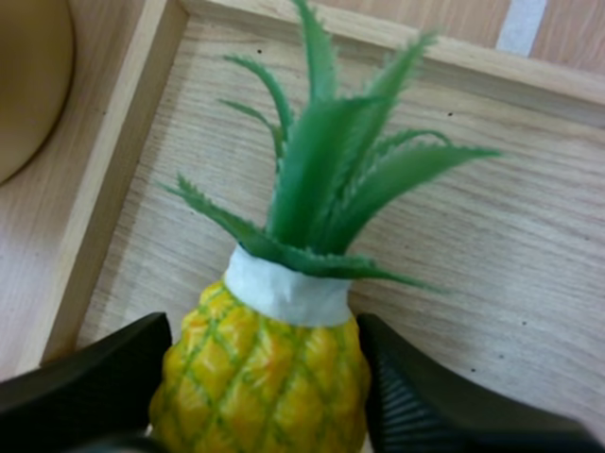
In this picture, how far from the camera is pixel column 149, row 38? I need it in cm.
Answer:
13.3 centimetres
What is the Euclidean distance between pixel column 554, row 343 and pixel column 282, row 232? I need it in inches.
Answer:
3.9 inches
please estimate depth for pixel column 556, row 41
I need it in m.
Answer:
0.131 metres
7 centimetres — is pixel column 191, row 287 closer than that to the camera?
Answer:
no
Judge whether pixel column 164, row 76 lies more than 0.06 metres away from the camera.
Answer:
yes
